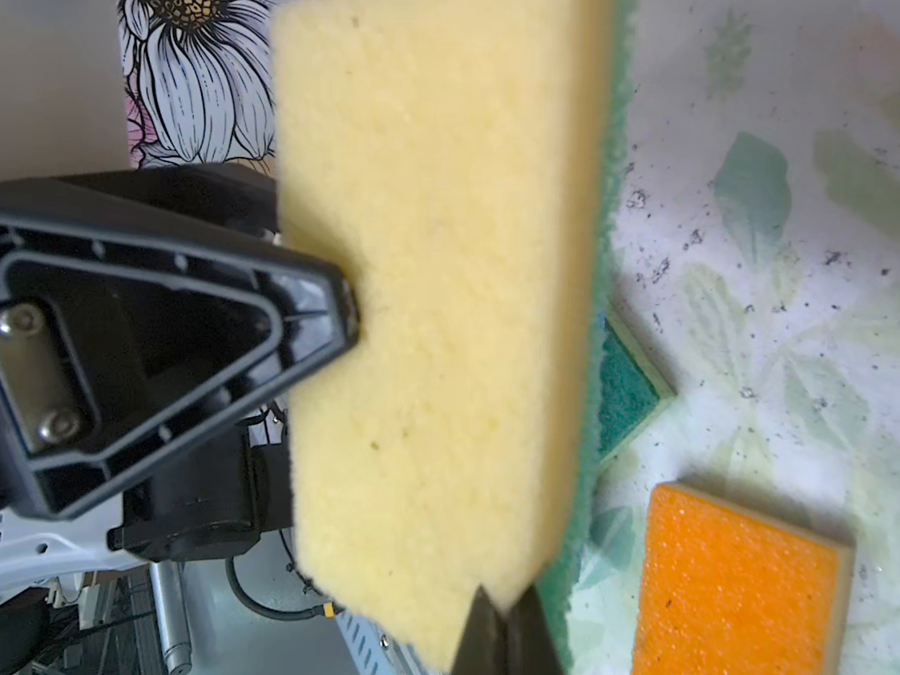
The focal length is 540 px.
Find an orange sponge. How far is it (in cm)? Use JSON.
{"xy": [746, 584], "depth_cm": 19.6}
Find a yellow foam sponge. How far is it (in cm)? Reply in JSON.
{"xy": [441, 140], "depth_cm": 8.5}
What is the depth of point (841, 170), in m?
0.200
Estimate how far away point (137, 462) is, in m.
0.110
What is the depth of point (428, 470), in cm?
9.4
